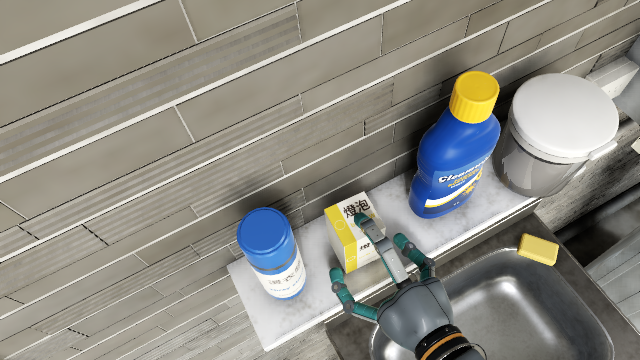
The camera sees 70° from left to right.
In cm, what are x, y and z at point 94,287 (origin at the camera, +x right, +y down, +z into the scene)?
(-28.6, 13.6, 58.2)

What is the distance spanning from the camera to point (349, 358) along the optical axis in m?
1.248

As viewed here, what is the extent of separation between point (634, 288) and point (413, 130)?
125.8 cm

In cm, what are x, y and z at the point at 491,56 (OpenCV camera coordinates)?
(23.2, -16.7, 62.0)

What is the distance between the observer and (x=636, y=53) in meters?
0.827

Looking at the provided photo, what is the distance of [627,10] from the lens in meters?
0.717

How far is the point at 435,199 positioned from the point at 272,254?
0.272 meters

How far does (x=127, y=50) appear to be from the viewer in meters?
0.347

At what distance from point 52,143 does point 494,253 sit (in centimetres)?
125.7

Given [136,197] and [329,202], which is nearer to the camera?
[136,197]

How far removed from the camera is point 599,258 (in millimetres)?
1580

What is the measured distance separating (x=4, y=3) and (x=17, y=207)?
0.673ft

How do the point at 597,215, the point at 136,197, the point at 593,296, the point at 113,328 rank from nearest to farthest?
the point at 136,197, the point at 113,328, the point at 593,296, the point at 597,215

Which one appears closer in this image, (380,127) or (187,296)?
(380,127)

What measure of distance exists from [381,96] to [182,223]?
29.1 cm

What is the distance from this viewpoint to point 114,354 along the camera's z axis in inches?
30.48

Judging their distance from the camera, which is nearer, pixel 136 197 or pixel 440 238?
pixel 136 197

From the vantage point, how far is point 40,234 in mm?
456

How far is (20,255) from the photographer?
465mm

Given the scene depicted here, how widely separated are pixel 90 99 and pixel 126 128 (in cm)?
4.8

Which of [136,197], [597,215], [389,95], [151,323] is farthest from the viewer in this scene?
[597,215]

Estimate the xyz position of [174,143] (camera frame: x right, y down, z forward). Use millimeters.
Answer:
(-143, -36, 451)

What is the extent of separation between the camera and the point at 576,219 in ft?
7.339
